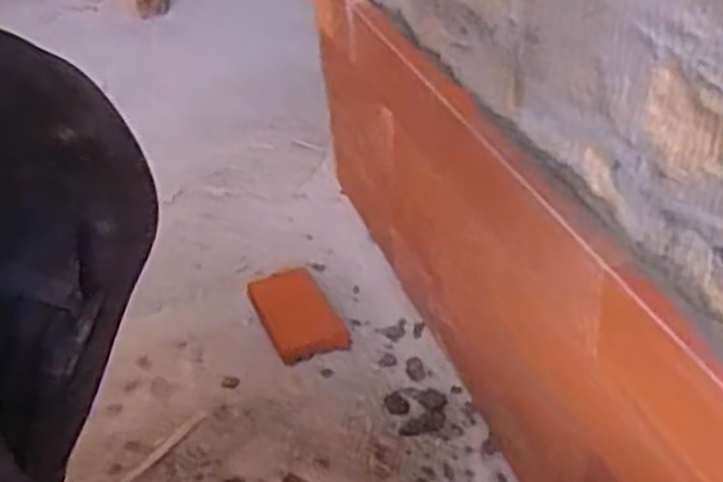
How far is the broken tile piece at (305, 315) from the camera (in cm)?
83.1
